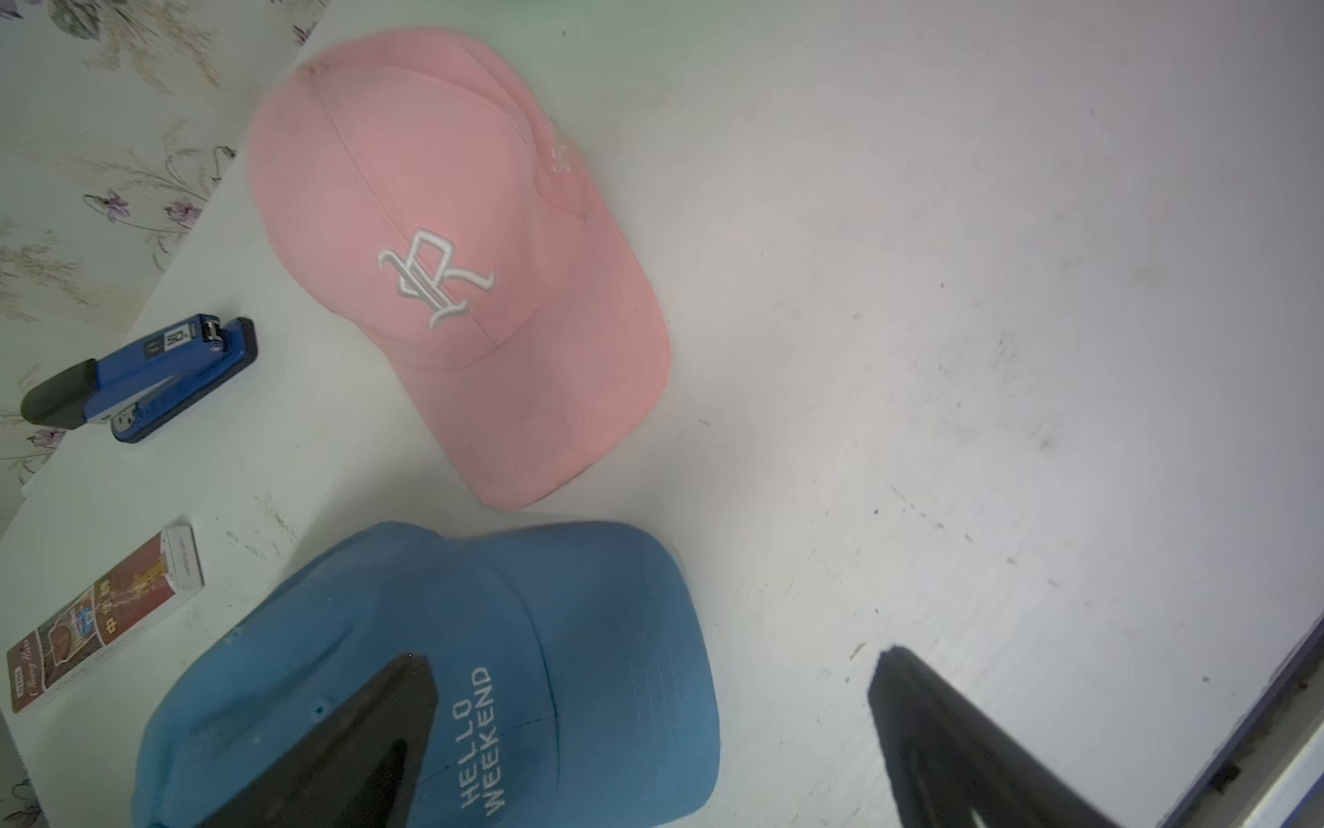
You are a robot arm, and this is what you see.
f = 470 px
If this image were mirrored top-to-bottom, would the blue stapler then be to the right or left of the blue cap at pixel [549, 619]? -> Left
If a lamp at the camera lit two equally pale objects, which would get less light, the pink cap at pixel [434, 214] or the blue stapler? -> The blue stapler
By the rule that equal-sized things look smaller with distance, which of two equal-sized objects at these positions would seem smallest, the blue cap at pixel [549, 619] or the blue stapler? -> The blue stapler
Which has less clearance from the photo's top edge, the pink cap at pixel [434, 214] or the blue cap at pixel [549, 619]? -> The pink cap
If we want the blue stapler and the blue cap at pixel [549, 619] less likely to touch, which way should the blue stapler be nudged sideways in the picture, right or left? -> Left
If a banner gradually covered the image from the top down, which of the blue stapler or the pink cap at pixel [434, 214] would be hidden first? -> The pink cap
